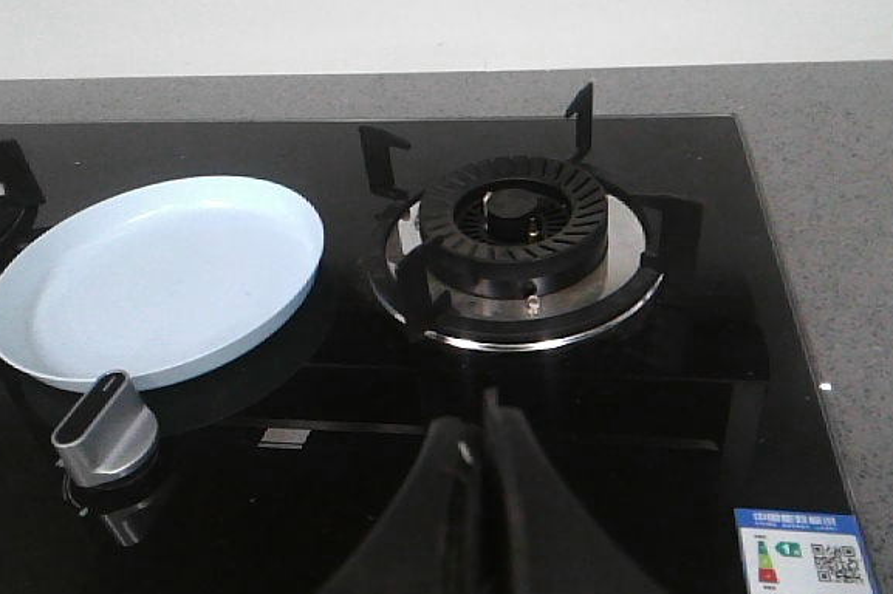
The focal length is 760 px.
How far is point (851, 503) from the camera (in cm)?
30.2
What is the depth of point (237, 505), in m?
0.330
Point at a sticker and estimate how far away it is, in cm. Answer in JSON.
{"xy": [808, 573], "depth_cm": 28.1}
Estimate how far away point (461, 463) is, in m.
0.096
